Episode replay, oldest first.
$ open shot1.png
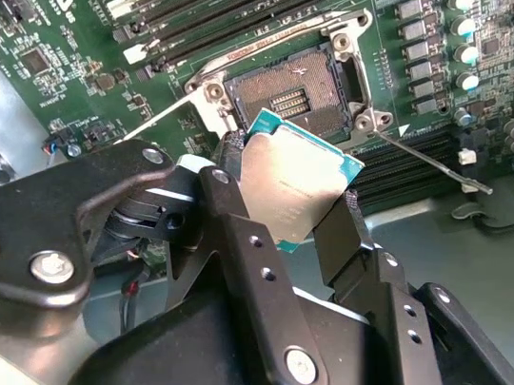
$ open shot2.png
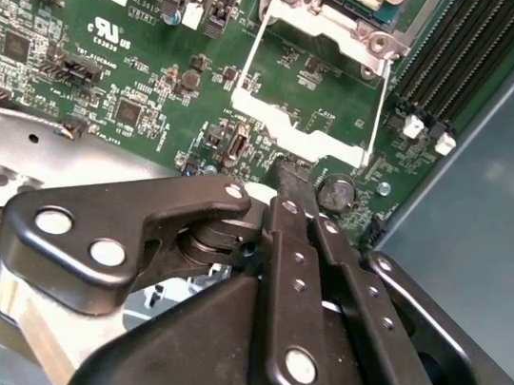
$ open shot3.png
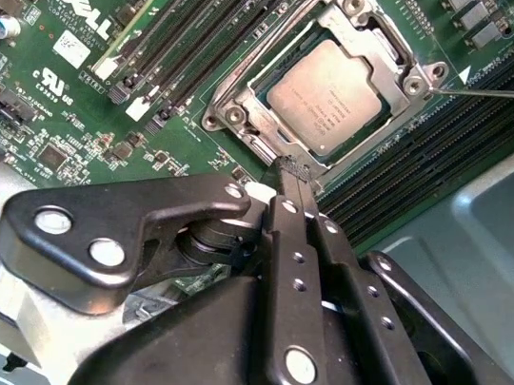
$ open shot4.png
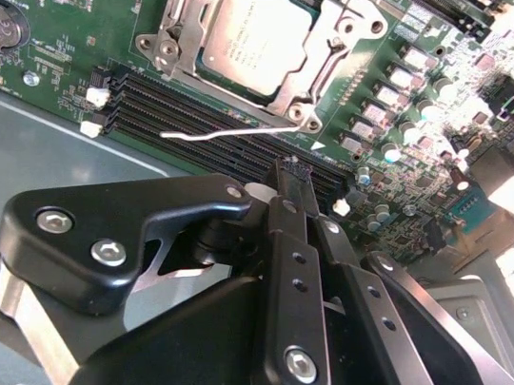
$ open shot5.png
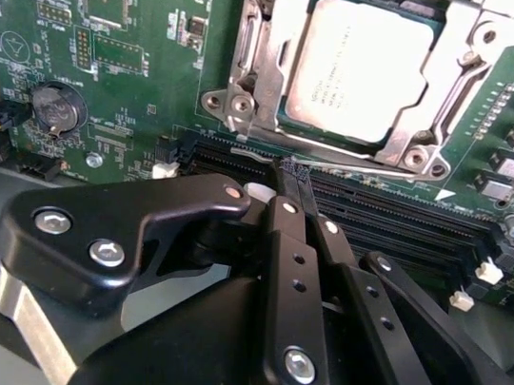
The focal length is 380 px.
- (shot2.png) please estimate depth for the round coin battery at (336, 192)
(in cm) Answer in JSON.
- {"answer_cm": 21.7}
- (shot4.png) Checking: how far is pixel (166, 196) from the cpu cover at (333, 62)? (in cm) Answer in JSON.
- {"answer_cm": 11.7}
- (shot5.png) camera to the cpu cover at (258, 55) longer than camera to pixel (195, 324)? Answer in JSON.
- {"answer": true}
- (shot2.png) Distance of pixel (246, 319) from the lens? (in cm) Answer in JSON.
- {"answer_cm": 7.5}
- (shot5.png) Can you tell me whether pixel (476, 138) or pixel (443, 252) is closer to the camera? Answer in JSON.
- {"answer": "pixel (476, 138)"}
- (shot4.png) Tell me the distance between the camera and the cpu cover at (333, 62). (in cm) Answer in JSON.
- {"answer_cm": 17.8}
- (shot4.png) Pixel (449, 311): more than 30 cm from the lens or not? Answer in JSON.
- {"answer": false}
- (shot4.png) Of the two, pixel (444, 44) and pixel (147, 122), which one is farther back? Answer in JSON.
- {"answer": "pixel (147, 122)"}
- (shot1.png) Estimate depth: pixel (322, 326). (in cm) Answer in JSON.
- {"answer_cm": 8.0}
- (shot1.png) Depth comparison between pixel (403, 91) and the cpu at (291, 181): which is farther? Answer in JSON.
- {"answer": "pixel (403, 91)"}
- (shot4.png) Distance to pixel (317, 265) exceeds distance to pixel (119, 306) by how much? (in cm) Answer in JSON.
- {"answer_cm": 2.1}
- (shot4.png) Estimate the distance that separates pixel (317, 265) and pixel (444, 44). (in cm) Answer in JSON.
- {"answer_cm": 13.8}
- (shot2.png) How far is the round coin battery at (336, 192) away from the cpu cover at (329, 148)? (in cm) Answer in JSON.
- {"answer_cm": 6.9}
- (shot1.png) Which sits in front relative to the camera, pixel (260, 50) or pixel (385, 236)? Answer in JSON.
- {"answer": "pixel (260, 50)"}
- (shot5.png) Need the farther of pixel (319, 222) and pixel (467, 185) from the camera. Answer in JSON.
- {"answer": "pixel (467, 185)"}
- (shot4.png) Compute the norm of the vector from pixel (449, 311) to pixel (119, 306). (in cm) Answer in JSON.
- {"answer_cm": 17.4}
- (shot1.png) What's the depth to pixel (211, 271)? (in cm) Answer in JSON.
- {"answer_cm": 8.9}
